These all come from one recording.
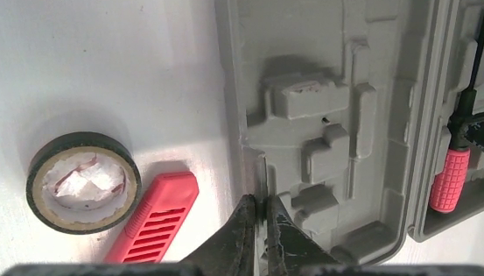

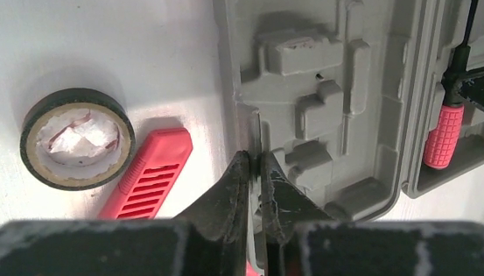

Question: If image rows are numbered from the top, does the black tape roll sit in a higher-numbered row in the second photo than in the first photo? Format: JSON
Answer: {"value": "no"}

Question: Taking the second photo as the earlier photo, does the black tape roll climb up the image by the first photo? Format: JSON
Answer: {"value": "no"}

